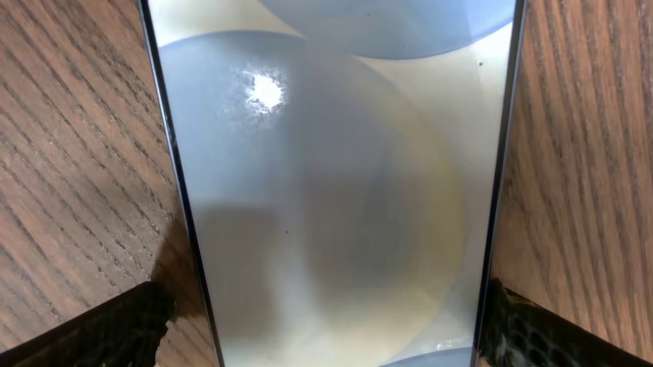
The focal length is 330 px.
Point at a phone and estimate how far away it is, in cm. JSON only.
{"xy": [337, 98], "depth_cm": 7.5}
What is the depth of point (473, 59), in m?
0.074
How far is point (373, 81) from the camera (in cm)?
7.4
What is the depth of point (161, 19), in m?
0.070
